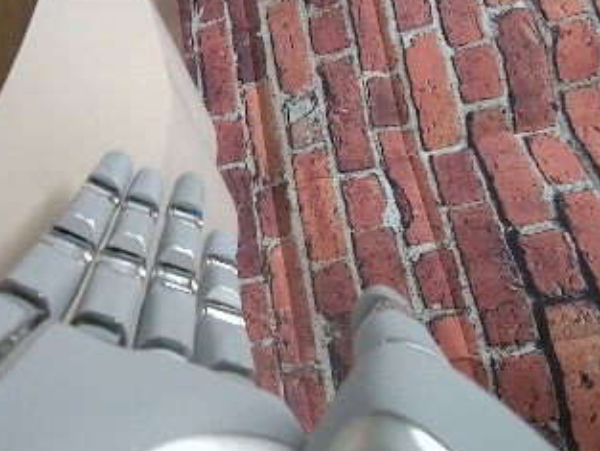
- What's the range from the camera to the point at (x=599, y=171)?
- Maybe 716 mm.
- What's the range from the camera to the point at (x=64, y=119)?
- Maybe 167 mm.
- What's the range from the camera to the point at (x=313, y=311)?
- Maybe 674 mm.
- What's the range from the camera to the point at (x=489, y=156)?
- Maybe 738 mm.
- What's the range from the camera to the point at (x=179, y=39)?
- Maybe 811 mm.
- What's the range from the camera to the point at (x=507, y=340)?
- Maybe 636 mm.
